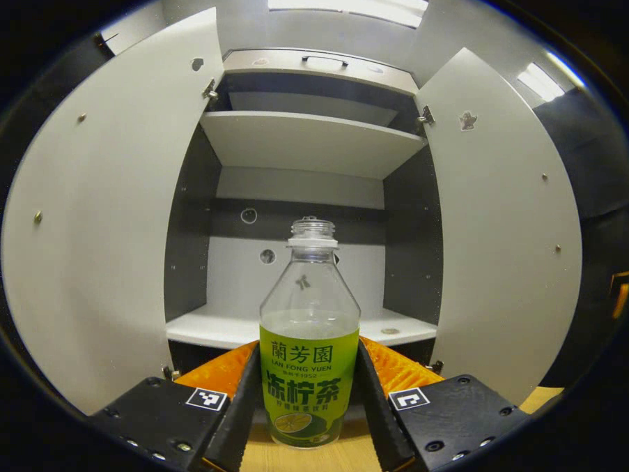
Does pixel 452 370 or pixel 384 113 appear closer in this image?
pixel 452 370

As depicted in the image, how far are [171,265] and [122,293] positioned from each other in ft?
0.482

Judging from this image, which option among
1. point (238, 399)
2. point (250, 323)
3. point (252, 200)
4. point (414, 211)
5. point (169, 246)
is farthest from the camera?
point (252, 200)

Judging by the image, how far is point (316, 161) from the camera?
0.547 meters

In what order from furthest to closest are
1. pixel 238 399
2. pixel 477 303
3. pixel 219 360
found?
pixel 477 303, pixel 219 360, pixel 238 399

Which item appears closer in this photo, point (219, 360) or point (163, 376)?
point (219, 360)

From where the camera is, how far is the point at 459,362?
0.818 ft

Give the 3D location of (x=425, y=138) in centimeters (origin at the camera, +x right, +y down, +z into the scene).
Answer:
(24.3, -24.4, 40.2)

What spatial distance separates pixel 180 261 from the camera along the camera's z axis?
34.8 cm

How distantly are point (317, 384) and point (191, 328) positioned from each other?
30.0 cm

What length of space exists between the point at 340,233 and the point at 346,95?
42.2 cm

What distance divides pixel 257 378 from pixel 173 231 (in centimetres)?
30.5

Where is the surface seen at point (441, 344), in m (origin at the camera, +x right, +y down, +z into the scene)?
(0.229, 0.218, 0.309)

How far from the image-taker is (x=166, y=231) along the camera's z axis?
273 mm

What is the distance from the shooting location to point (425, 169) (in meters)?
0.418

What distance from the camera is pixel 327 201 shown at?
1.969 ft

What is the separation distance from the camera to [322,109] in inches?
20.59

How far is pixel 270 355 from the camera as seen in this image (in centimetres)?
10.0

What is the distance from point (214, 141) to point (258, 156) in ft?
0.409

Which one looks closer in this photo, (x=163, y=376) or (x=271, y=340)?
(x=271, y=340)

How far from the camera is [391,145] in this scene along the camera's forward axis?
17.60 inches

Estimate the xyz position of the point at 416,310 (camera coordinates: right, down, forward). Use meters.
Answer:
(0.223, 0.183, 0.426)

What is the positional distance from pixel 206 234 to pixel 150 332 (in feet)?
1.086
